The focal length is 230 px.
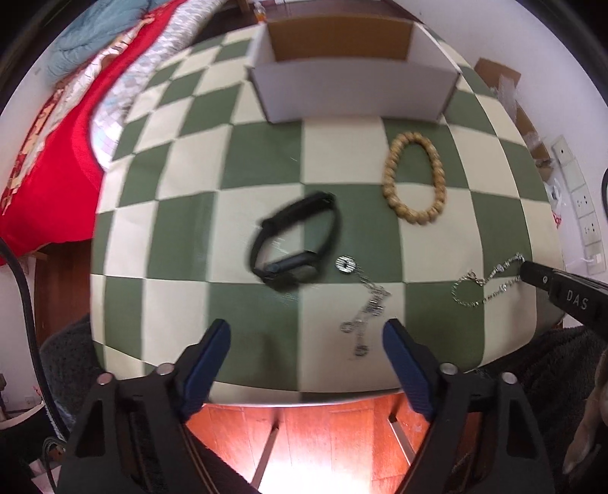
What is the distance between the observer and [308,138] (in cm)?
19.0

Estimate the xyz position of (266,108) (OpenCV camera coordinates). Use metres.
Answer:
(-0.035, -0.136, 0.179)

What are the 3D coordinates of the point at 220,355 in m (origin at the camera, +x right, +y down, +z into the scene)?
(-0.041, 0.046, 0.099)

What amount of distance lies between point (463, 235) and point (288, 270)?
0.143 metres

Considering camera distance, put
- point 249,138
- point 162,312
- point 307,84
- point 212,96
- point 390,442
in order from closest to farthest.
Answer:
point 307,84 < point 162,312 < point 249,138 < point 212,96 < point 390,442

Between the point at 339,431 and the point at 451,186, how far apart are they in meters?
0.645

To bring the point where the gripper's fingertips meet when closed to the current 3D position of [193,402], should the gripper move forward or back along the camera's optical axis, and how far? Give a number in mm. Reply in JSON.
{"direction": "back", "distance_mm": 65}

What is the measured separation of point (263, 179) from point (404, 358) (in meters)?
0.168

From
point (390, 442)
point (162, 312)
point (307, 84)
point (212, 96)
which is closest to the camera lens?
point (307, 84)

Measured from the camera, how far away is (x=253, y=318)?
0.542ft

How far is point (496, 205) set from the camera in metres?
0.160

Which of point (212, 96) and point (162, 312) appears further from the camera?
point (212, 96)

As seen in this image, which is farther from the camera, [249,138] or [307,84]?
[249,138]

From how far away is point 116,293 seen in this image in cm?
18.3

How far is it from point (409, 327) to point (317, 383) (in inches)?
3.07

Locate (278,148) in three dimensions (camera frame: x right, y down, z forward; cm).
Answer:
(-2.4, -9.8, 19.1)

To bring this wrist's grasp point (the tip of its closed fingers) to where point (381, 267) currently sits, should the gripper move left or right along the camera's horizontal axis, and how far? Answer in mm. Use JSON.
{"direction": "right", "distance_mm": 55}

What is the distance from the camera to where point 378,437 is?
0.494 meters

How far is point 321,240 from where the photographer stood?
0.171 m

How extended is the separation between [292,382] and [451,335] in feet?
0.413

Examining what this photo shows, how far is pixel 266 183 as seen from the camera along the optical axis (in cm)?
18.5

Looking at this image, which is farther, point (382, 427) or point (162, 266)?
point (382, 427)

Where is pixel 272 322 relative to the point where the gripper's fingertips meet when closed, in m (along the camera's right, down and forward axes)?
(-0.024, 0.012, 0.033)

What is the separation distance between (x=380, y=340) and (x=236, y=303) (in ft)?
0.358

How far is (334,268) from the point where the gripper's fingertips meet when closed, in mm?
50

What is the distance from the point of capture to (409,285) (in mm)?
158

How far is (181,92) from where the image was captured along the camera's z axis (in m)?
0.234
